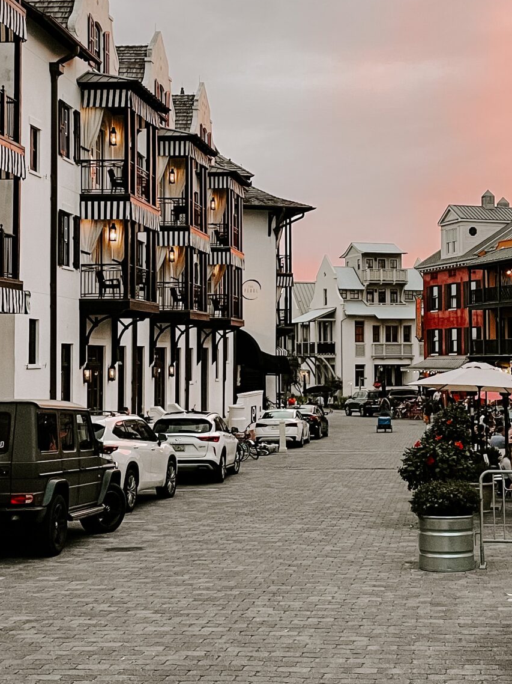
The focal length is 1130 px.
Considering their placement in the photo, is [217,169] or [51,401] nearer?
[51,401]

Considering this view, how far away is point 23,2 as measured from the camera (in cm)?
2767

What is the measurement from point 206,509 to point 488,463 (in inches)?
216

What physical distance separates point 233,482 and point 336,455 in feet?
37.8

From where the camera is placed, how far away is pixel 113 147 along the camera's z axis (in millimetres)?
34744

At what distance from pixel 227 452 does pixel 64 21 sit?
44.6ft

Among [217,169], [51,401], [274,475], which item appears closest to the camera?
[51,401]

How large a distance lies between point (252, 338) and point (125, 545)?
146ft

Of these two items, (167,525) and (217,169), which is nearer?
(167,525)

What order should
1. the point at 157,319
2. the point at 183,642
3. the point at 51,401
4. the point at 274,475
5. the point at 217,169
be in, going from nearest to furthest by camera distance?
the point at 183,642 → the point at 51,401 → the point at 274,475 → the point at 157,319 → the point at 217,169

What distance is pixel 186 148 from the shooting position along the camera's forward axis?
142ft

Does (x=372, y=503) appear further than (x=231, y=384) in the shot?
No

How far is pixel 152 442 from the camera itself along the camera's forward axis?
22598 mm

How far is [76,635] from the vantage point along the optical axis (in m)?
9.92

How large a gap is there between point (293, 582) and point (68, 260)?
20.5 meters

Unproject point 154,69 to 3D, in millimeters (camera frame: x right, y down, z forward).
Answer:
(-3832, -10358, 43047)

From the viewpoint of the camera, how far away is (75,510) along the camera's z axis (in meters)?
16.0

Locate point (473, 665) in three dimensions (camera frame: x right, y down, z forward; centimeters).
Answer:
(165, 245, 850)

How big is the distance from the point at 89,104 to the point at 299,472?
12303 millimetres

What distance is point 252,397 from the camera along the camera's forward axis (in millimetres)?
56281

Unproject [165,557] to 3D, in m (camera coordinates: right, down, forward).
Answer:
(-1.15, 2.76, 14.71)

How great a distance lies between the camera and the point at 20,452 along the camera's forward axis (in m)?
14.6

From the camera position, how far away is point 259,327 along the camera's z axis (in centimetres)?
6722
